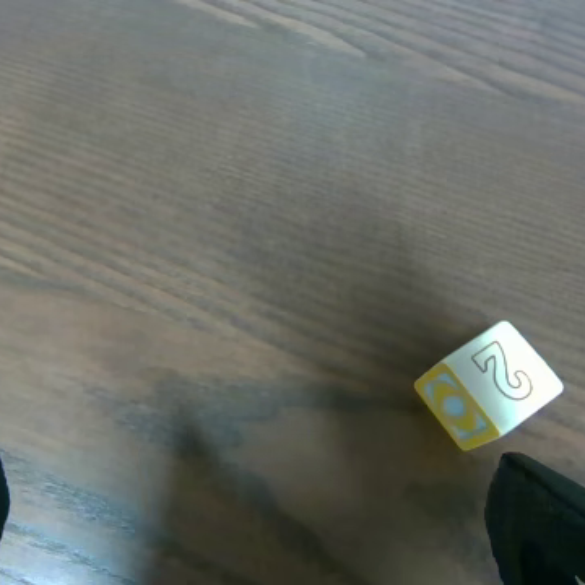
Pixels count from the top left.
To line up with the cube seen at (493, 382), the gripper must shift right.
The cube seen at (493, 382) lies ahead of the gripper tips, along the gripper axis, by 0.070 meters.
